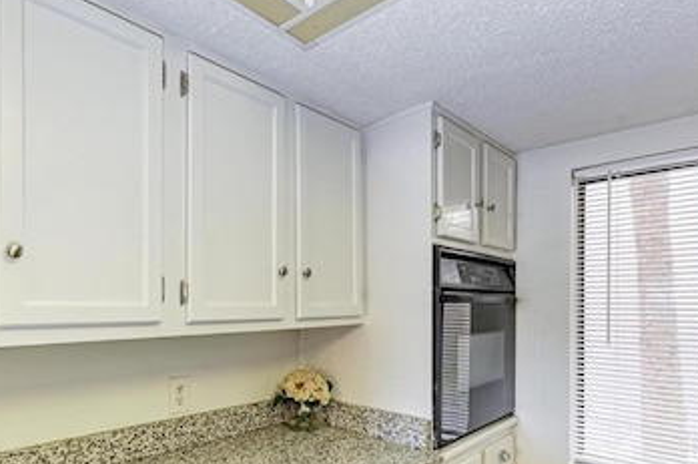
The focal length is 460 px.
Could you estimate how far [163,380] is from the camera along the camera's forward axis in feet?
4.58

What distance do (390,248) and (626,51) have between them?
34.0 inches

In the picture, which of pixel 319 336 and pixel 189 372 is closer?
pixel 189 372

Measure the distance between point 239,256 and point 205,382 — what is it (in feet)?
1.71

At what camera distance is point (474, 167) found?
200 cm

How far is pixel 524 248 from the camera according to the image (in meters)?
2.27

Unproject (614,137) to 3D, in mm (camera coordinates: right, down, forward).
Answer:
(1027, -345, 2141)

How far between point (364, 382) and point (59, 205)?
126cm

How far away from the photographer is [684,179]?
2.01m

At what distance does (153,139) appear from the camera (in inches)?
46.2

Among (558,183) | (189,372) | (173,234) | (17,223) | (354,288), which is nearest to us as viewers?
(17,223)

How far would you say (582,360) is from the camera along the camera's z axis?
6.84 feet

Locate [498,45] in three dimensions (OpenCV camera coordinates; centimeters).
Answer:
(37, -48, 141)

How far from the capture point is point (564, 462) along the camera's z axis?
2.04 metres

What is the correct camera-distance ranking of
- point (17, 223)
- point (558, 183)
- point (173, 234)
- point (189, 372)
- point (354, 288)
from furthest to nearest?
point (558, 183)
point (354, 288)
point (189, 372)
point (173, 234)
point (17, 223)

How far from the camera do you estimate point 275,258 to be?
1.49 m

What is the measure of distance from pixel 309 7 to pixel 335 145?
0.63 m

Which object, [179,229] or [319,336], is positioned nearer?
[179,229]

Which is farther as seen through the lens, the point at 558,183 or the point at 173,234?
the point at 558,183

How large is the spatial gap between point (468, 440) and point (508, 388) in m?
0.44

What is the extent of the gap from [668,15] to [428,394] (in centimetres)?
121

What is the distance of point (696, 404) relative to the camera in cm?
186

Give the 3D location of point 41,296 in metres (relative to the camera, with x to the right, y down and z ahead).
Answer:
(-0.68, 0.14, 0.91)
